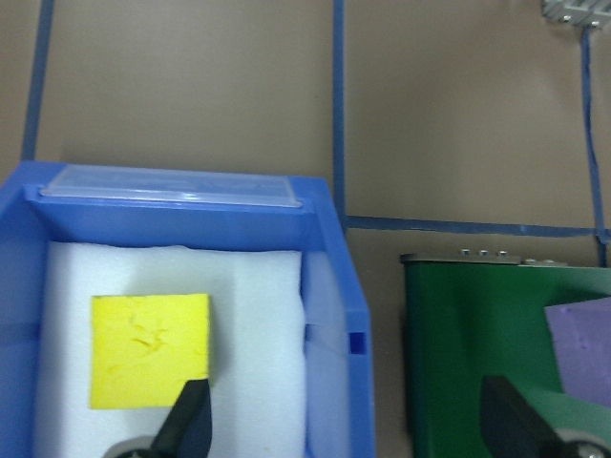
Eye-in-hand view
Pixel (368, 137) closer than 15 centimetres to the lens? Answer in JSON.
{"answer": false}
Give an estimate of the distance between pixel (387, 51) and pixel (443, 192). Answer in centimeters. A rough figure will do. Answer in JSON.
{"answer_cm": 13}
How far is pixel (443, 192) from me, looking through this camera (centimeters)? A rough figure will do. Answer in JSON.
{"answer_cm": 36}
